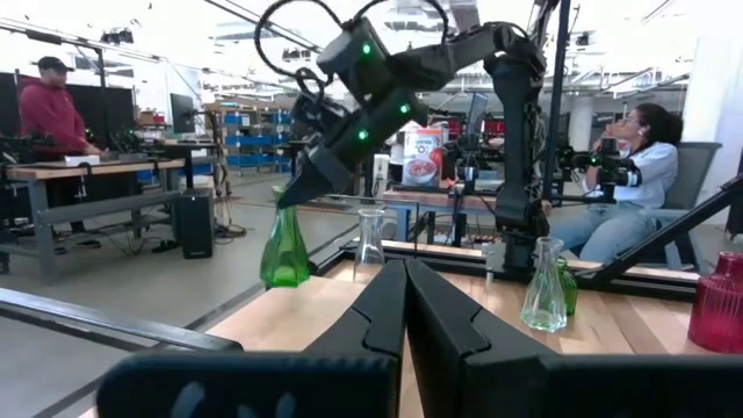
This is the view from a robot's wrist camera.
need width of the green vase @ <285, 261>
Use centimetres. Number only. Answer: 5.3
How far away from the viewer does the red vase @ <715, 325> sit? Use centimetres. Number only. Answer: 49.7
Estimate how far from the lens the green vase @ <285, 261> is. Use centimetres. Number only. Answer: 50.4
